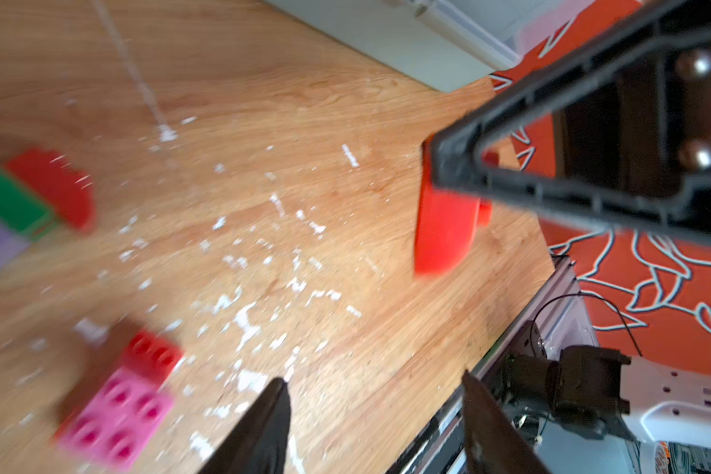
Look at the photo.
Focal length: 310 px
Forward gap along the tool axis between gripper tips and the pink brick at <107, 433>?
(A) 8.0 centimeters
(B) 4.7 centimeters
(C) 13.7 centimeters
B
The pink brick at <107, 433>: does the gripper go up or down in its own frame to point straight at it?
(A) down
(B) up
A
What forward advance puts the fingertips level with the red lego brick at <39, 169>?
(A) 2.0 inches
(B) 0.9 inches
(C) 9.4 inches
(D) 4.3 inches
D
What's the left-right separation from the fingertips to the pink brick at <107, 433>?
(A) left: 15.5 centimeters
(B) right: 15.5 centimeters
A
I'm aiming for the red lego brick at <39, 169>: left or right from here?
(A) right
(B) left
B
